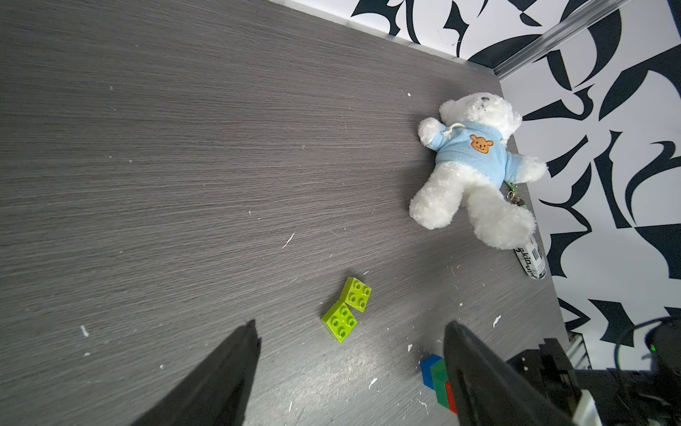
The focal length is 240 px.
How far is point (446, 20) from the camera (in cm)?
50.7
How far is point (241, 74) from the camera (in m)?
0.32
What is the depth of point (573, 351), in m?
0.60
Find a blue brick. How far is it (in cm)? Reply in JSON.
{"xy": [433, 358], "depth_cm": 36.2}
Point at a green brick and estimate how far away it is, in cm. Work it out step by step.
Position in the image: (339, 320)
Endpoints: (329, 309), (350, 331)
Span in pixels = √((350 − 329)² + (331 − 309)²) = 30 px
Real span ≈ 3.7 cm
Depth = focal length × real span ÷ span in pixels = 240 × 3.7 ÷ 30 = 29.6 cm
